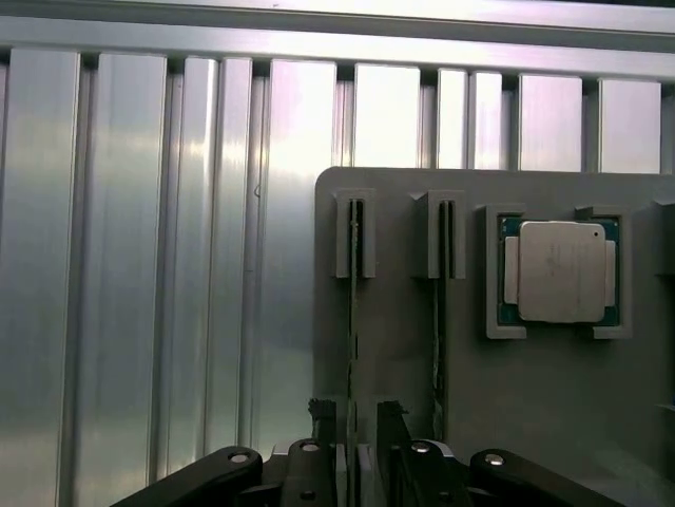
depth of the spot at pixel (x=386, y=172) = 18.9 centimeters
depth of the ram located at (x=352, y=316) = 17.1 centimeters
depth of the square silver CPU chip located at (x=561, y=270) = 17.5 centimeters
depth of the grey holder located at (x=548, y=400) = 18.7 centimeters
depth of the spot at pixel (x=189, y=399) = 18.8 centimeters
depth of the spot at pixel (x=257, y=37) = 19.5 centimeters
